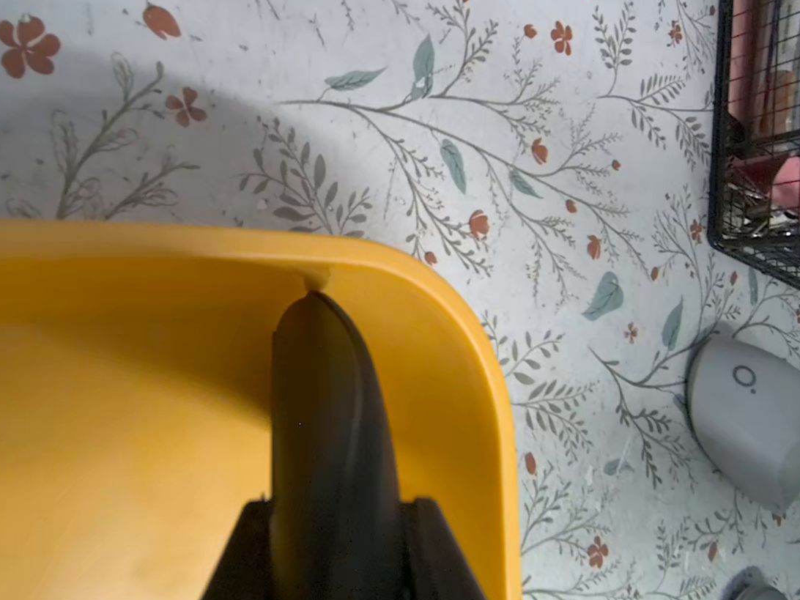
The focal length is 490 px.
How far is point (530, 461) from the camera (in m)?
0.22
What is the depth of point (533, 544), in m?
0.21
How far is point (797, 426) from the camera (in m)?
0.26
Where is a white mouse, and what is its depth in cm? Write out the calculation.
Location: (752, 400)
Edges: (713, 462), (796, 368)
Size in the image = sqrt((796 - 713)^2 + (462 - 368)^2) = 125 px
Physical size: about 6.5 cm
Distance = focal length * physical size / size in the image = 490 * 6.5 / 125 = 25.5 cm
